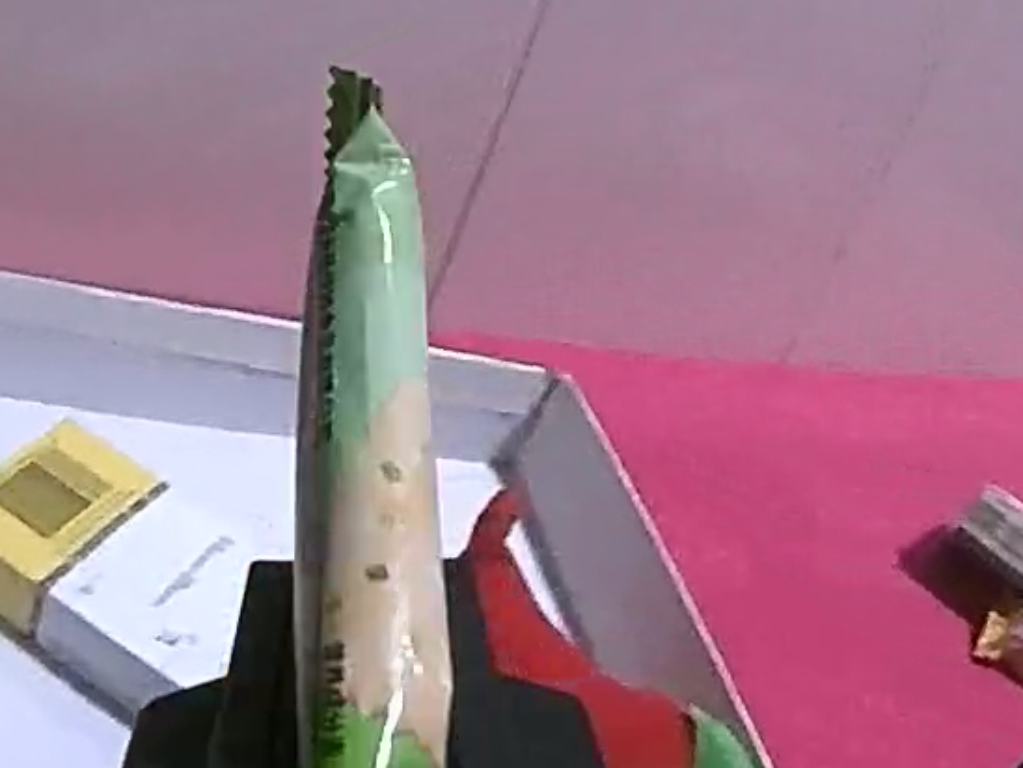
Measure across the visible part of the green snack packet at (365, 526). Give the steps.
Actual size ≈ 1.2 cm
Endpoints: (297, 526), (438, 526)
Size in pixels = 438 - 297 = 141 px
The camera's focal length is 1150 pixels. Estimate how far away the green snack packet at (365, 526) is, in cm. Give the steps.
Distance = focal length · actual size / size in pixels = 1150 · 1.2 / 141 = 9.8 cm
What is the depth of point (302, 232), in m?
0.42
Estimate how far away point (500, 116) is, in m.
0.42
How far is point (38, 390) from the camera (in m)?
0.34
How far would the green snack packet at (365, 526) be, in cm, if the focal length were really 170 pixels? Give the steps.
Distance = focal length · actual size / size in pixels = 170 · 1.2 / 141 = 1.4 cm
